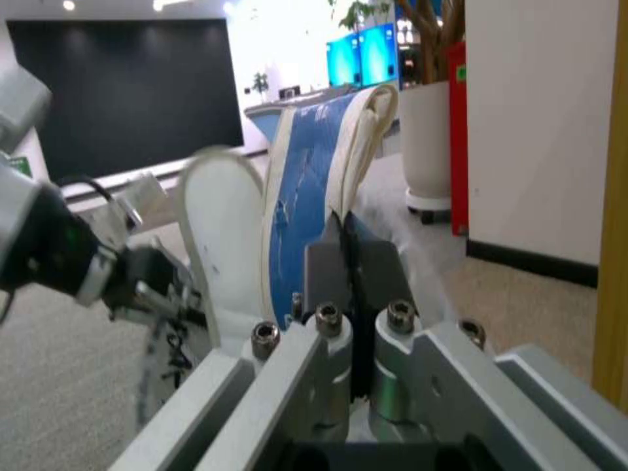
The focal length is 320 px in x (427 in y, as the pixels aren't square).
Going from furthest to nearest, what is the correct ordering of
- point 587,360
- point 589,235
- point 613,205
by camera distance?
1. point 589,235
2. point 587,360
3. point 613,205

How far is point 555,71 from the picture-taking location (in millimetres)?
838

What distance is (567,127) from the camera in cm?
83.9

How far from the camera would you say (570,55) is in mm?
803

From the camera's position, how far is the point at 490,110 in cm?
100.6

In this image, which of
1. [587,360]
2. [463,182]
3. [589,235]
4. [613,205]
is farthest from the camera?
[463,182]

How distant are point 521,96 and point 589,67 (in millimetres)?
164

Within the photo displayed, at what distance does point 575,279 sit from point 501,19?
59.8cm

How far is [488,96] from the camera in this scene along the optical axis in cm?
100.3

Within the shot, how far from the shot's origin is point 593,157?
2.639 feet

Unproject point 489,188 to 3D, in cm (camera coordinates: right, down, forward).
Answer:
(59.2, -12.0, 105.9)

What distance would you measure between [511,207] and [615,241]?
2.575 feet

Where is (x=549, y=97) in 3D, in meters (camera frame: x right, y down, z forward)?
(0.650, -0.285, 0.863)

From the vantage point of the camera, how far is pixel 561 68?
824 millimetres

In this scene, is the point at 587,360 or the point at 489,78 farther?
the point at 489,78

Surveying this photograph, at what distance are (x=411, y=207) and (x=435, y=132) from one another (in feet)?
0.965

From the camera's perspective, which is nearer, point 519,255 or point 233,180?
point 233,180

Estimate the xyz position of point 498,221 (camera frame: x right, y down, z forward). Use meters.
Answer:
(0.612, -0.035, 1.040)

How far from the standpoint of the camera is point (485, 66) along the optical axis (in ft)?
3.261

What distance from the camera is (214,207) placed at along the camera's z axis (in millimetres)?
298

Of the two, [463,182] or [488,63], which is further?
[463,182]

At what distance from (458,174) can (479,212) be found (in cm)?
24.4

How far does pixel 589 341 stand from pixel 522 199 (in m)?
0.415
